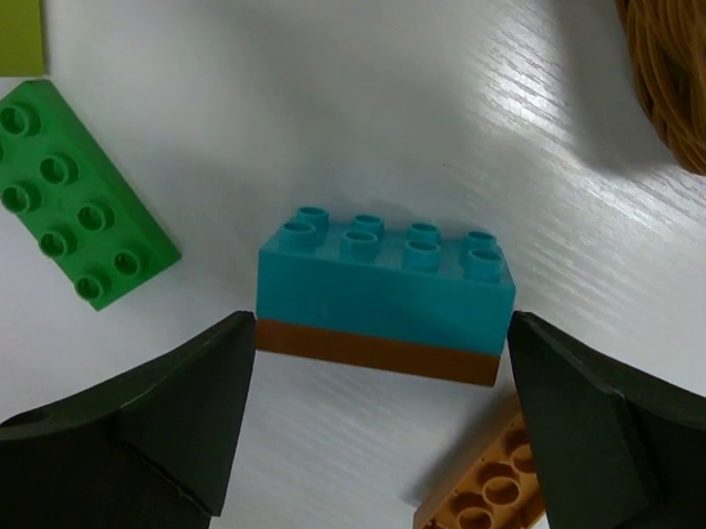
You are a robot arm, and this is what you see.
- Does the lime-yellow lego lie closer than 8 centimetres to the tips of the claw?
- no
- How far would my fingertips travel in a straight line to get to the cyan-blue brick at column 362, row 277? No need to be exact. Spell it out.
- three centimetres
- How far am I from the wicker tray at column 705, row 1, measured at the fingertips? No need to be exact. Spell it out.
- eleven centimetres
